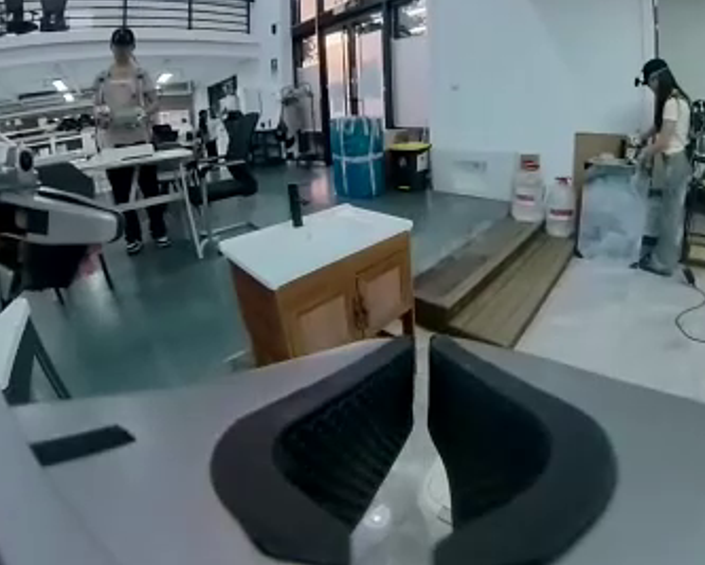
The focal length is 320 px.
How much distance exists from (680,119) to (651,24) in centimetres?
104.9

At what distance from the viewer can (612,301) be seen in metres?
1.636

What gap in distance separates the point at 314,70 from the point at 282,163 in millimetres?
1936

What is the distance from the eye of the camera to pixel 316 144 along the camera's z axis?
225.11 inches

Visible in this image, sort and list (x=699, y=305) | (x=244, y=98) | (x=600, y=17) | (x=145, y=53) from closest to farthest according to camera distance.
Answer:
1. (x=699, y=305)
2. (x=600, y=17)
3. (x=145, y=53)
4. (x=244, y=98)

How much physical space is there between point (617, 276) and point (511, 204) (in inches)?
50.08

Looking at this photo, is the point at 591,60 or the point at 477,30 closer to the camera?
the point at 591,60

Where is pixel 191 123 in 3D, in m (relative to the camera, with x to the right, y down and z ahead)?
(-4.624, -4.043, 7.930)

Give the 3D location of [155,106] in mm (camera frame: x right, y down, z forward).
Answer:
(-1636, -1262, 2183)

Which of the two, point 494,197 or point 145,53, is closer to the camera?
point 494,197

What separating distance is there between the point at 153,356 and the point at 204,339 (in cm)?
23.5

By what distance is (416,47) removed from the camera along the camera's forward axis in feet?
10.867

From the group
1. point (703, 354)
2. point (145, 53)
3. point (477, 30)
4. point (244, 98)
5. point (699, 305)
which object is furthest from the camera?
point (244, 98)

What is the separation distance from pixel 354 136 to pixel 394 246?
235.7 centimetres

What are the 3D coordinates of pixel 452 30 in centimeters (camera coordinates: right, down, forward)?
(97.0, -262.4, 256.4)

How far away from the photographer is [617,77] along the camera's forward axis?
1671mm

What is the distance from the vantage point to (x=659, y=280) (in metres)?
1.664

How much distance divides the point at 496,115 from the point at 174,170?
9.771 feet

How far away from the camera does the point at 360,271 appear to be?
1.111 meters

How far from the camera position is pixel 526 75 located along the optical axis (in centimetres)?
224.0

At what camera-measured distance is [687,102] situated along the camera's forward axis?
43.16 inches

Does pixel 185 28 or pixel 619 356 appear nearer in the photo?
pixel 619 356

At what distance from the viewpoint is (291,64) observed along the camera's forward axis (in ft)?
18.038
